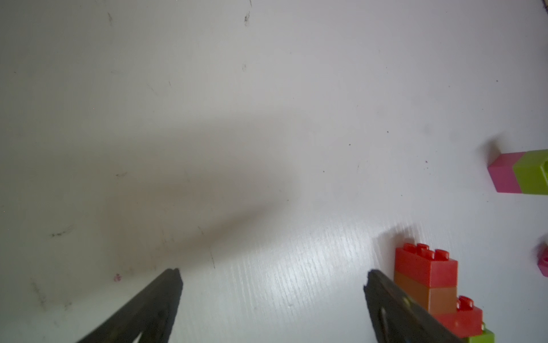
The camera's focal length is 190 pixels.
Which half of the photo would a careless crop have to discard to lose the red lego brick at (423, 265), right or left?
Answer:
right
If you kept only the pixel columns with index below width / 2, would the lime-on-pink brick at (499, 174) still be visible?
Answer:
no
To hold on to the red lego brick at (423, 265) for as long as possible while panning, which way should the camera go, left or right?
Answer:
right
